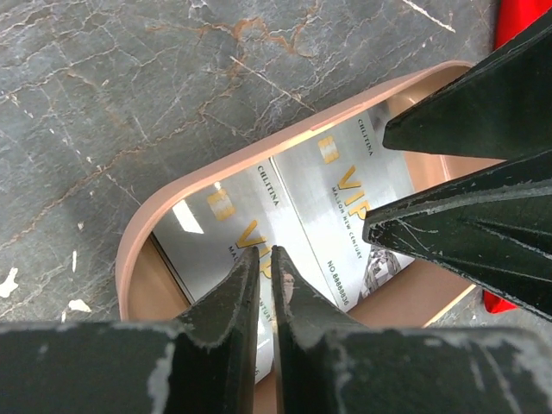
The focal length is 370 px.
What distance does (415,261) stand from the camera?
199mm

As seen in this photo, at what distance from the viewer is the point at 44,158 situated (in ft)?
0.424

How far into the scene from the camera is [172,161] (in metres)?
0.150

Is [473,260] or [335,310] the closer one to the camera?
[335,310]

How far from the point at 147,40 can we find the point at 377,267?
0.145 m

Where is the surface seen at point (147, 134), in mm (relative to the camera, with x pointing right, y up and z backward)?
(-50, 28, -145)

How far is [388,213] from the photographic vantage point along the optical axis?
0.129 m

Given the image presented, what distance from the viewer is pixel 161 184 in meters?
0.148

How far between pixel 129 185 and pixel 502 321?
26.3cm

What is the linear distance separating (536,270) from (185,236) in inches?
4.71

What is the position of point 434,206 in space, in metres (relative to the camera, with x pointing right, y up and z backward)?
(0.049, 0.000, -0.117)

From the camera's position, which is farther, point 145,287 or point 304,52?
point 304,52

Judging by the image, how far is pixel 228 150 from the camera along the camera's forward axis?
0.160m

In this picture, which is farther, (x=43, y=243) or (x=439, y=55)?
(x=439, y=55)

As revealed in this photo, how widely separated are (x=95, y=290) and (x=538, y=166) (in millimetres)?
150

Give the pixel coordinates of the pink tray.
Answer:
(156, 226)

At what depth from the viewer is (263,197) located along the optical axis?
154mm

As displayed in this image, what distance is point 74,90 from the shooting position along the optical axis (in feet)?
0.433
